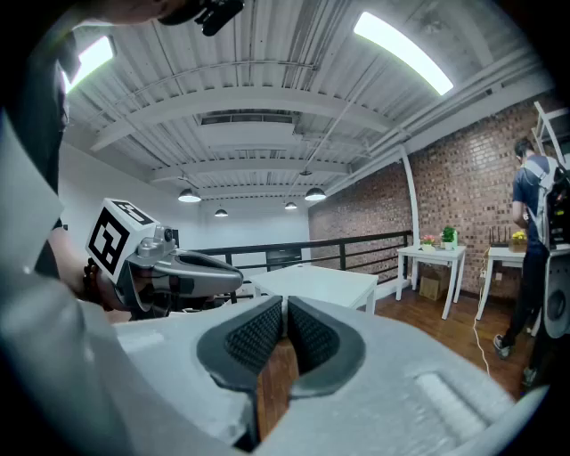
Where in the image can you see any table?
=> 320,284
